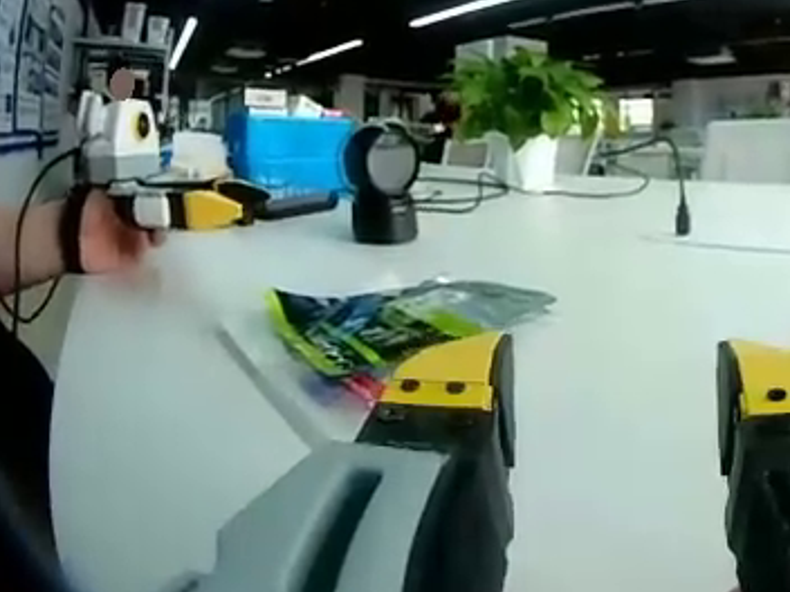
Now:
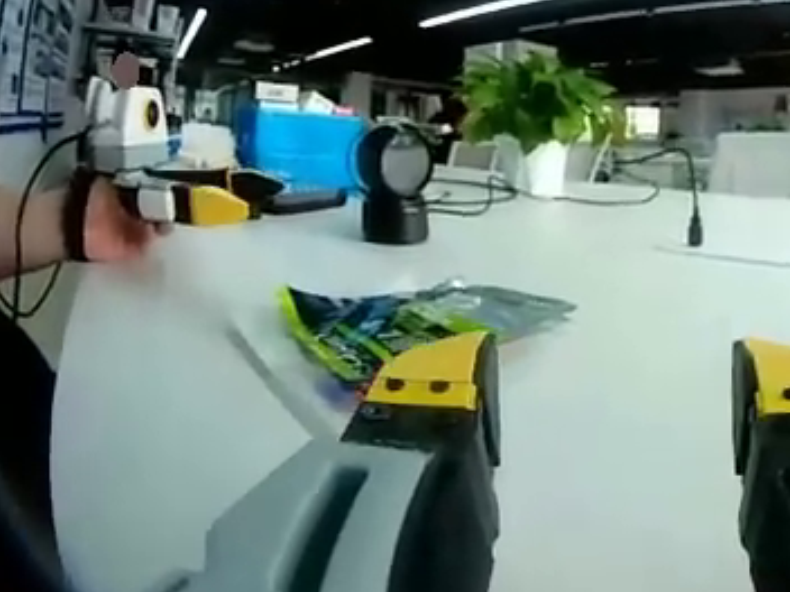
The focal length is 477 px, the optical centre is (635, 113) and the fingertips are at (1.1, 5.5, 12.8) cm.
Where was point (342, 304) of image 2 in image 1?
[328, 303]
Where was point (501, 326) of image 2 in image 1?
[487, 320]
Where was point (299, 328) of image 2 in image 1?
[285, 328]
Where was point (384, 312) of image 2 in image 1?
[369, 310]
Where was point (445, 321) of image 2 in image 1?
[427, 317]
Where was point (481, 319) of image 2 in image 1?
[465, 314]
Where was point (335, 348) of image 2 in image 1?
[319, 346]
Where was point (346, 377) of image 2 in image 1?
[329, 374]
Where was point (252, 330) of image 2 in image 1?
[240, 331]
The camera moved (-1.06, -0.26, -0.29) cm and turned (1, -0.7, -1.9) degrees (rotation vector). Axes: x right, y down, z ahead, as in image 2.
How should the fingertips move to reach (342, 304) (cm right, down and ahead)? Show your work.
Same point in image 1: (328, 303)
Lens distortion: too large to triangulate
Depth ≈ 23.9 cm
Right of the camera ≈ -18.3 cm
Down from the camera ≈ 11.9 cm
From the fingertips = (right, down, depth) - fingertips = (-18.3, 11.9, 23.9) - (1.1, 5.5, 12.8) = (-19.4, 6.4, 11.1) cm
Would the fingertips close on that exact spot? no
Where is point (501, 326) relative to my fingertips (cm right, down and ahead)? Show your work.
Same point in image 1: (487, 320)
Lens distortion: too large to triangulate
Depth ≈ 25.3 cm
Right of the camera ≈ -7.9 cm
Down from the camera ≈ 12.6 cm
From the fingertips = (right, down, depth) - fingertips = (-7.9, 12.6, 25.3) - (1.1, 5.5, 12.8) = (-9.0, 7.1, 12.5) cm
Would the fingertips close on that exact spot? no
